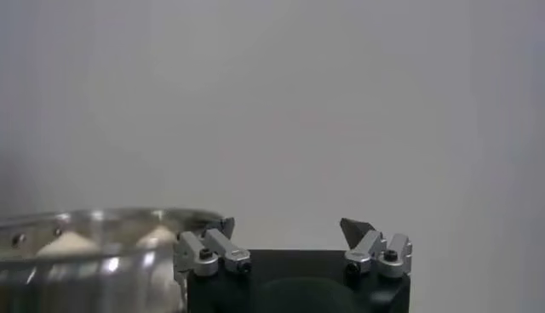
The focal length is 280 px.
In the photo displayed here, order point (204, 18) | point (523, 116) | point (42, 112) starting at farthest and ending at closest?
point (42, 112) → point (204, 18) → point (523, 116)

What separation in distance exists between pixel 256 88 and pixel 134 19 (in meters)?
0.320

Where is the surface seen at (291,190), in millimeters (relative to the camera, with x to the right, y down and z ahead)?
(30, 58, 529)

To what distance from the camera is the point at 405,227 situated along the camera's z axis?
0.448 m

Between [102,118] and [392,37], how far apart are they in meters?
0.629

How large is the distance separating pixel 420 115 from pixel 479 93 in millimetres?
83

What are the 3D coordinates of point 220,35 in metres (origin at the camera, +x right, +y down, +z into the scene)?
(-0.107, -0.240, 0.541)

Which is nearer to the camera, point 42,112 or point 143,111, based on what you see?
point 143,111

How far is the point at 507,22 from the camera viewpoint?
0.401 meters

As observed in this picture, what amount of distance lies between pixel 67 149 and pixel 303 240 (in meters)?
0.619

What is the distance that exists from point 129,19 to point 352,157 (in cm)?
54.9

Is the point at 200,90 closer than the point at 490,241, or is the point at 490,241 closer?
the point at 490,241

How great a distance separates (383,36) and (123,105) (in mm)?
547

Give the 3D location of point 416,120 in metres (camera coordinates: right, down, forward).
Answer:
(0.224, -0.063, 0.445)

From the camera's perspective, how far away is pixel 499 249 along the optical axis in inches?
15.95

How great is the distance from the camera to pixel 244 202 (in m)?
0.560

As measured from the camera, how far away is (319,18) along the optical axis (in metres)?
0.480

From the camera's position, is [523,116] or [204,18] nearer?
[523,116]

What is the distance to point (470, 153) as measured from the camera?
415mm

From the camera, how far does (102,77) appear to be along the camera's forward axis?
63.8 centimetres

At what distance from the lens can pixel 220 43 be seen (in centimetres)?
54.2

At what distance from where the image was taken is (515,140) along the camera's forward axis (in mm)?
396

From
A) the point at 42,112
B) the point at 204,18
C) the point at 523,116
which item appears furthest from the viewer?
the point at 42,112
